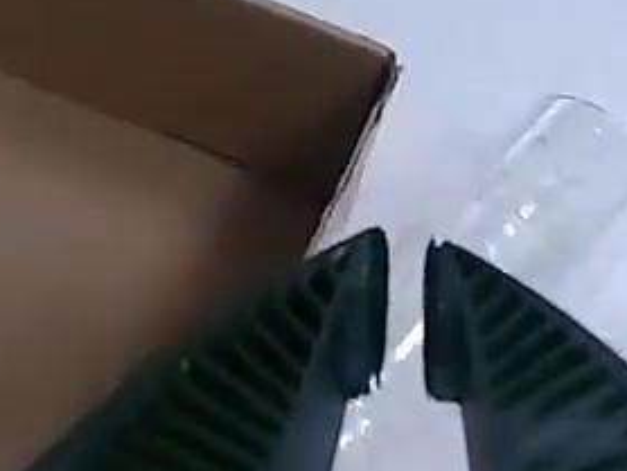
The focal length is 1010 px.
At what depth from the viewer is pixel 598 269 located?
0.254 meters

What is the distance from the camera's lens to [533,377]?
109 mm

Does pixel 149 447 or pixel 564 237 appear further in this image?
pixel 564 237

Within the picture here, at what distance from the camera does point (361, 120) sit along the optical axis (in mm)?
226

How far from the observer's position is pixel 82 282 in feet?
0.763

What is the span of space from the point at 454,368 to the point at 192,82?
0.444ft

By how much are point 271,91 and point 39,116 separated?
0.211 ft

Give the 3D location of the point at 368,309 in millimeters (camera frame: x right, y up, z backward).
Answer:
(7, -10, -135)

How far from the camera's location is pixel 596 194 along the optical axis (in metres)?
0.271

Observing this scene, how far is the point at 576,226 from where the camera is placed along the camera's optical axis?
0.262 metres

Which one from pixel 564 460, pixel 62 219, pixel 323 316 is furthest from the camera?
pixel 62 219

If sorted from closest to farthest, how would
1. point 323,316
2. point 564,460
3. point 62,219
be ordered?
point 564,460, point 323,316, point 62,219

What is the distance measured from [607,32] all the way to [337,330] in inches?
8.96

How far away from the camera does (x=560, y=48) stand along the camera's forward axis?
309 millimetres

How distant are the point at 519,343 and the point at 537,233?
14.7 cm

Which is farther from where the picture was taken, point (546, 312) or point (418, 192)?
point (418, 192)

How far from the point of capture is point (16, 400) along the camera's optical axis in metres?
0.214

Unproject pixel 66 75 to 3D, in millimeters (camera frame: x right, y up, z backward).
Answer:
(-60, 39, -257)

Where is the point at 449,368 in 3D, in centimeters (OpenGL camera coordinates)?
(1.7, -1.6, -12.4)

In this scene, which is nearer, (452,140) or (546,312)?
(546,312)

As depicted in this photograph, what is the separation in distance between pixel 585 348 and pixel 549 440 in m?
0.017

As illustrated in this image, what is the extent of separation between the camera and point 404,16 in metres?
0.310
